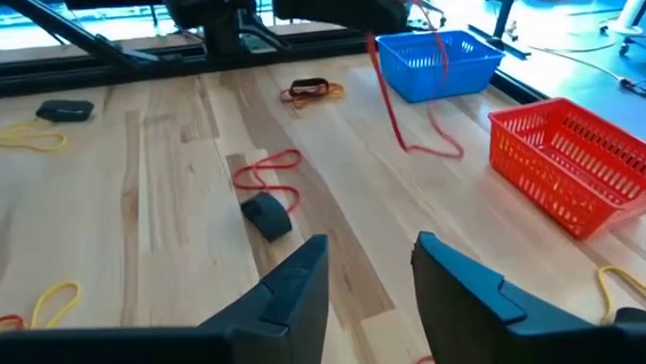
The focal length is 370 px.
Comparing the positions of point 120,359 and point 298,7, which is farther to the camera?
point 298,7

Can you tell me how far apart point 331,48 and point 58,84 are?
1.301ft

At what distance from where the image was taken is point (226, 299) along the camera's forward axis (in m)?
0.28

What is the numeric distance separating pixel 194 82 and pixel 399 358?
468 millimetres

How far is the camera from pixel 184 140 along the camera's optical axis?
435mm

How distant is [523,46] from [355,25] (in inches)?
136.38

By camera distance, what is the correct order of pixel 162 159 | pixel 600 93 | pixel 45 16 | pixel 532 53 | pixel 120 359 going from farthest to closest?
pixel 532 53
pixel 600 93
pixel 45 16
pixel 162 159
pixel 120 359

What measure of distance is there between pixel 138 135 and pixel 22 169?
11.4cm

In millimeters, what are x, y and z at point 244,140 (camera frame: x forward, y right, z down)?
(436, -91, -48)

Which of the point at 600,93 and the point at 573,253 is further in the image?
the point at 600,93

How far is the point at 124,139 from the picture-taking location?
43.6 centimetres

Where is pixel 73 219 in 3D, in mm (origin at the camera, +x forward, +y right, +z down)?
(338, -221, 33)

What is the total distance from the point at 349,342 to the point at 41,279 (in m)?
0.24

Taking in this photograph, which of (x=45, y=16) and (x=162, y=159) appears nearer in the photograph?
(x=162, y=159)

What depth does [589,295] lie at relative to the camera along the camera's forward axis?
0.28 meters

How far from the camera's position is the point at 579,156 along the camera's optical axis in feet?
1.29

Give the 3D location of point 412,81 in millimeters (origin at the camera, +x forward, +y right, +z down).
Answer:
(483, 117, -131)

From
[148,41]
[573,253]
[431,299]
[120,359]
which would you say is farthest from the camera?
[148,41]

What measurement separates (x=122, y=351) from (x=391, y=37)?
57.4 cm

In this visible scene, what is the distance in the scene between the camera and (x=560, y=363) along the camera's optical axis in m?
0.04

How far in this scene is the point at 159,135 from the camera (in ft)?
1.45

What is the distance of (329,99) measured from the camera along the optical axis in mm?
514

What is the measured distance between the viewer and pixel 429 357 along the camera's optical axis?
241 mm
